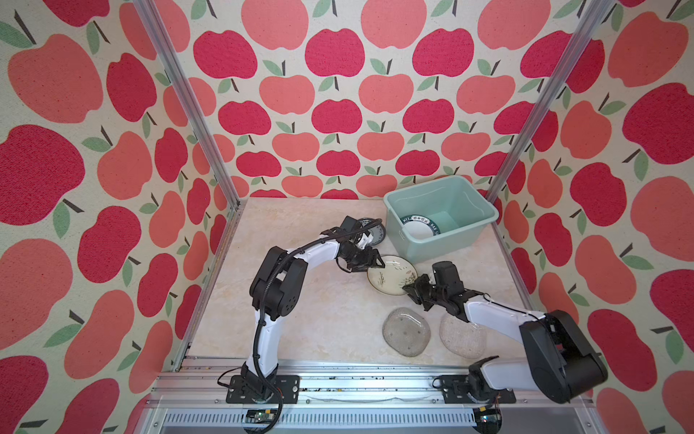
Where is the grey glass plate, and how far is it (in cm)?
(406, 331), 86.7 cm
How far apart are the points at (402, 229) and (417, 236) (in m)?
0.056
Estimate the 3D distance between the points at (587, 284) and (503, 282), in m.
0.263
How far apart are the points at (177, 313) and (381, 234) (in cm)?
77.8
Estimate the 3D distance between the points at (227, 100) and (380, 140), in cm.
56.9
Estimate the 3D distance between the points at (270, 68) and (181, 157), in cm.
42.1
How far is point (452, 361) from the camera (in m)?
0.809
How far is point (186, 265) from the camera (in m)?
0.889
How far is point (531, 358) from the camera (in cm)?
46.5
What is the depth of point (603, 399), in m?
0.721
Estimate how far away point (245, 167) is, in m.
1.123
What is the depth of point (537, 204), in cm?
95.7
